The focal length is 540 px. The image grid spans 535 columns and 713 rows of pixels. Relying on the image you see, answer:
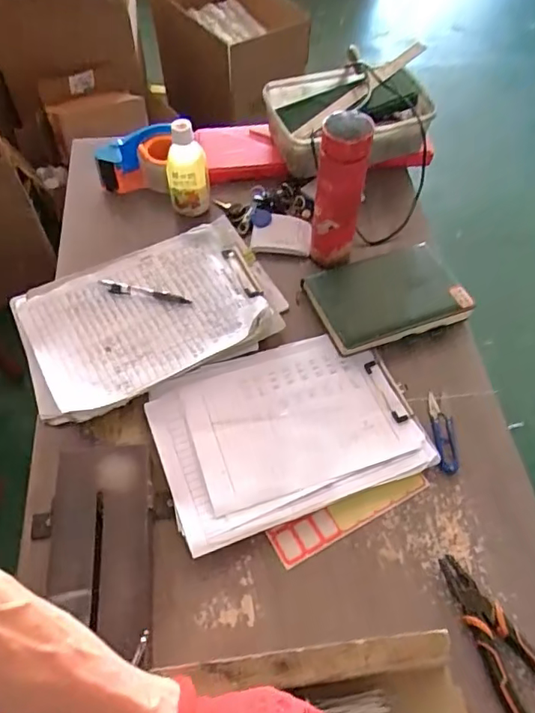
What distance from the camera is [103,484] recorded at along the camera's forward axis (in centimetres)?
59.6

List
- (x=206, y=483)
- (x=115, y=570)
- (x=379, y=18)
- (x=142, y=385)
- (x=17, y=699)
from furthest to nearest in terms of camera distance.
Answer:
(x=379, y=18) → (x=142, y=385) → (x=206, y=483) → (x=115, y=570) → (x=17, y=699)

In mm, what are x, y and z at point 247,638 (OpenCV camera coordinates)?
(-20, 289, 559)

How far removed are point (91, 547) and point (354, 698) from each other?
295 mm

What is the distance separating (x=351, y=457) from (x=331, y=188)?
1.102ft

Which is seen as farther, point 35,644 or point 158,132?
point 158,132

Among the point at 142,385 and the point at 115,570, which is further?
the point at 142,385

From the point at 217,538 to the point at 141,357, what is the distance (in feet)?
0.826

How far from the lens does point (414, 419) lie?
668mm

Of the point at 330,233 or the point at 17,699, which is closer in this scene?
the point at 17,699

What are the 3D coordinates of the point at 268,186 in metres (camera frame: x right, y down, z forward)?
(0.002, -0.263, 0.844)

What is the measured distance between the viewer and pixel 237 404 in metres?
0.675

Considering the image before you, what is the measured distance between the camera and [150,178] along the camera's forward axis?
2.796 feet

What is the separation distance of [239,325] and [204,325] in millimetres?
47

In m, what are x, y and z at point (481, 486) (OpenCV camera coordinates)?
(0.249, 0.151, 0.633)

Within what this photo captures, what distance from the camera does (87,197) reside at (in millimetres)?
827

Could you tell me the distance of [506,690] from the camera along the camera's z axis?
51.5 centimetres

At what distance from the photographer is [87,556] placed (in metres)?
0.561

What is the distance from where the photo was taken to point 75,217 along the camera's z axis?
2.735 ft

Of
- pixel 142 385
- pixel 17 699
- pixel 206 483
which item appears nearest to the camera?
pixel 17 699

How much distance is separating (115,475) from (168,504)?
0.077 meters

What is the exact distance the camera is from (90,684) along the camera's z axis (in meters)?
0.352

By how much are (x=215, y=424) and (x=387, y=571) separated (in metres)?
0.255
